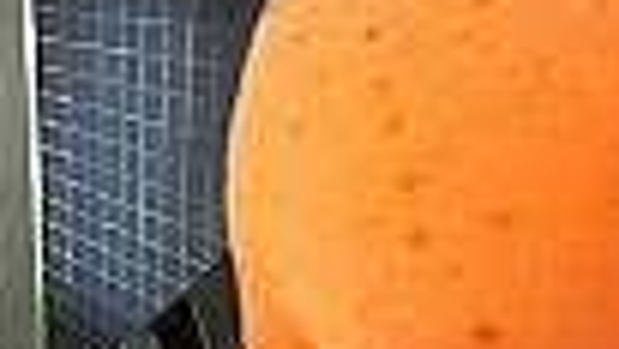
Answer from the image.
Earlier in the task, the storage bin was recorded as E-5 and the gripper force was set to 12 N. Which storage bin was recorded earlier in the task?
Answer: The storage bin was recorded as E-5.
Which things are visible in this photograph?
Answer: An orange sponge-like object, a blue surface, a grey strip and a dark edge.
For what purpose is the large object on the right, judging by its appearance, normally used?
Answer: It resembles a sponge, which is normally used for wiping and cleaning surfaces.
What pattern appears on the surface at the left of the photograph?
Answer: The surface bears a grid of pale, crossing lines.
How far is the blue mosaic-tiled floor at pixel (123, 159) from where the picture was taken in cm? A rough figure will do.
Answer: 90
